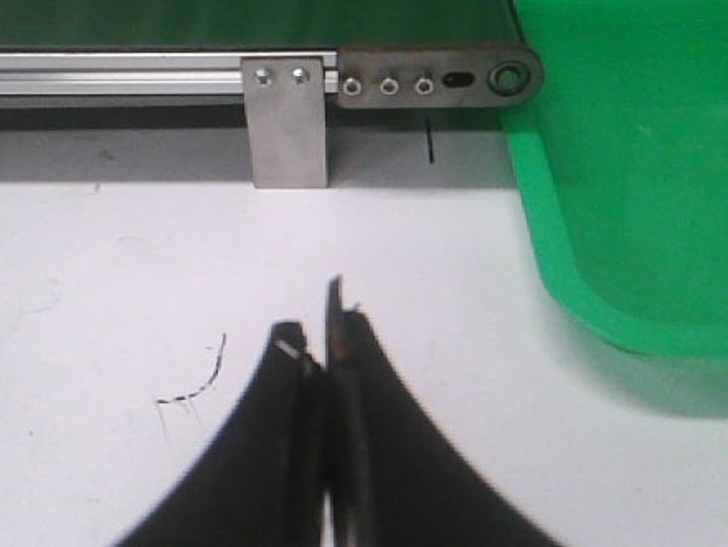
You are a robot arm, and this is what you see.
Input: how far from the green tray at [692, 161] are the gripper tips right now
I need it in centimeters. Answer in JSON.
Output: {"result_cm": 30.7}
